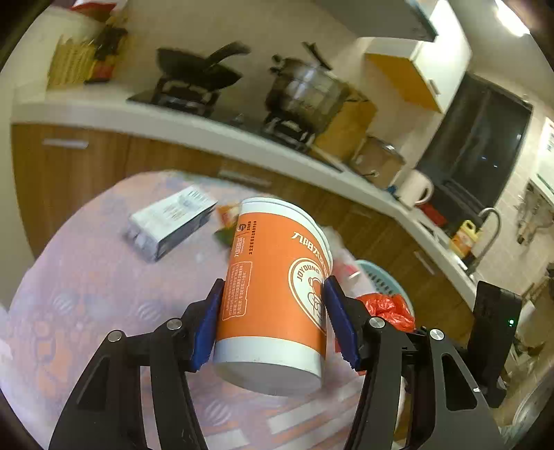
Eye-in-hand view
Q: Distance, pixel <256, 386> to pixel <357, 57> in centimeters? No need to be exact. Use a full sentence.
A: The estimated distance from pixel <357, 57> to pixel <256, 386> is 141cm.
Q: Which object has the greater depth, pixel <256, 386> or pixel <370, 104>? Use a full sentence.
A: Comparing pixel <370, 104> and pixel <256, 386>, the more distant object is pixel <370, 104>.
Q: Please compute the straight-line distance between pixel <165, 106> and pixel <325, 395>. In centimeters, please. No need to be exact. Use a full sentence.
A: The vector from pixel <165, 106> to pixel <325, 395> has a length of 63cm.
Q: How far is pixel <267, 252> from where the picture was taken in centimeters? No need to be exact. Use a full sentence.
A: The depth at pixel <267, 252> is 11cm.
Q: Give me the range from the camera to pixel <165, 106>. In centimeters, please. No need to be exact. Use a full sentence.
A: From the lens, pixel <165, 106> is about 40cm away.
